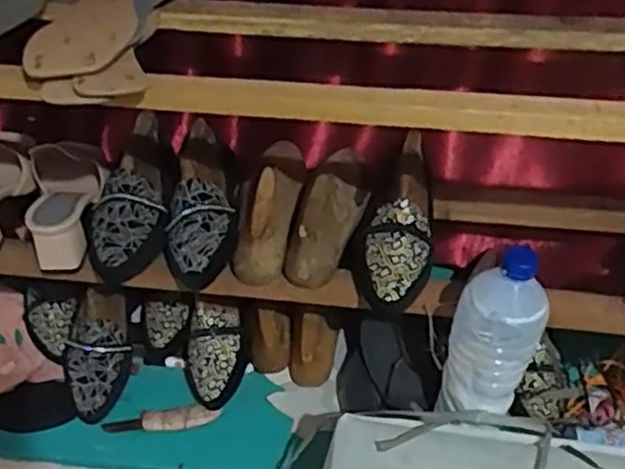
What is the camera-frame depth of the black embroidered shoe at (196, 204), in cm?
83.1
